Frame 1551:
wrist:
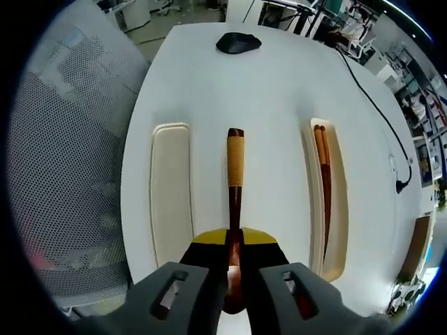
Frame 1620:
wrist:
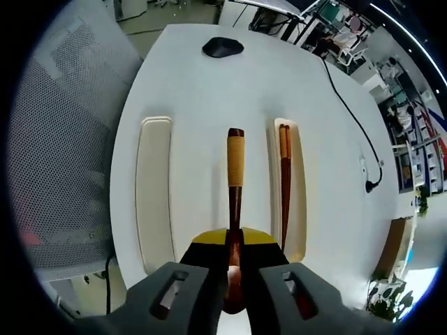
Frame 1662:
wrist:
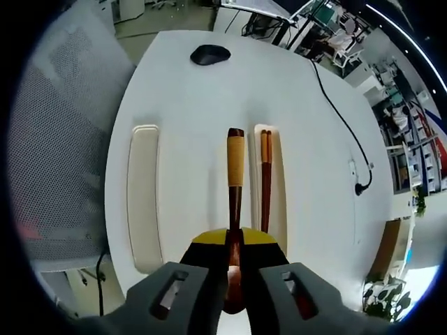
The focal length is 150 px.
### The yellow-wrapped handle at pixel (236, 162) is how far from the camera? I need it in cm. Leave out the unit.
12.8

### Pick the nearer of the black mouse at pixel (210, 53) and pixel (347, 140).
black mouse at pixel (210, 53)

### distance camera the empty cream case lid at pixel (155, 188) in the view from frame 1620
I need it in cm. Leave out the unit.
18.4

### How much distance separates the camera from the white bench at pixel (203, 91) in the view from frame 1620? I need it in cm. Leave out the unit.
24.1

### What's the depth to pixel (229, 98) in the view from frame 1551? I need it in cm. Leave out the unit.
20.5

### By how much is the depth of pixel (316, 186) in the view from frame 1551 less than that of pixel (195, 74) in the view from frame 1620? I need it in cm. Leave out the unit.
8.1

